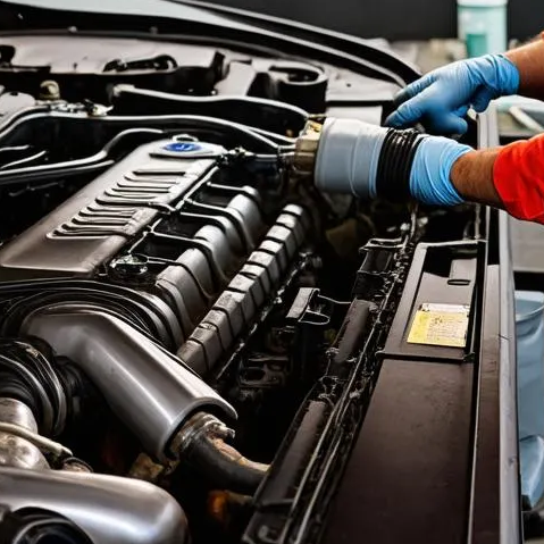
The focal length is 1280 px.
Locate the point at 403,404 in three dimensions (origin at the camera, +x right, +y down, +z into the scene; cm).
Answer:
(13, 13, 128)

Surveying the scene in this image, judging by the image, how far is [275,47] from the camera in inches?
112

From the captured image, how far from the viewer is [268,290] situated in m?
1.80

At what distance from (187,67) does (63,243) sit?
0.92m

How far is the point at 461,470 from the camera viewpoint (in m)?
1.15

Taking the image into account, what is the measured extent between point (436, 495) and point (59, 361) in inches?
19.4

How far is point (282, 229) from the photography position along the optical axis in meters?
1.93

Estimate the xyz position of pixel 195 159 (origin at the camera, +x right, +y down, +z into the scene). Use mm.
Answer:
(-122, -180, 2042)

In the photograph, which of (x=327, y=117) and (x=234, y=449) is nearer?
(x=234, y=449)

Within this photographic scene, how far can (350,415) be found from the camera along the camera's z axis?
1278mm

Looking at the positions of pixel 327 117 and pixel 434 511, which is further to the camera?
pixel 327 117

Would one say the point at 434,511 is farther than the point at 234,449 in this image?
No

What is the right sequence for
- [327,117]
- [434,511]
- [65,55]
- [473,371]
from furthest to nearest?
[65,55] → [327,117] → [473,371] → [434,511]

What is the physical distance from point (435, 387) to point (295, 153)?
538 mm

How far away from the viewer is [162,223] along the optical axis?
1790mm

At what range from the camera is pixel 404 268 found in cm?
172

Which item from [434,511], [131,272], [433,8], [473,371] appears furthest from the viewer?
[433,8]

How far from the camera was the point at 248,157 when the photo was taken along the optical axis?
207 centimetres

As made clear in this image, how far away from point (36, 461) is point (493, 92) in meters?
1.09

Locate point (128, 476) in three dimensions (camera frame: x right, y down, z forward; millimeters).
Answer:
(-161, 230, 1450)

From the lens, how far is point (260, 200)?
2.04m

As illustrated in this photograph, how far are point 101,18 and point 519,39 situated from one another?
205 cm

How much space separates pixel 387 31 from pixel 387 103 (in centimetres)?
224
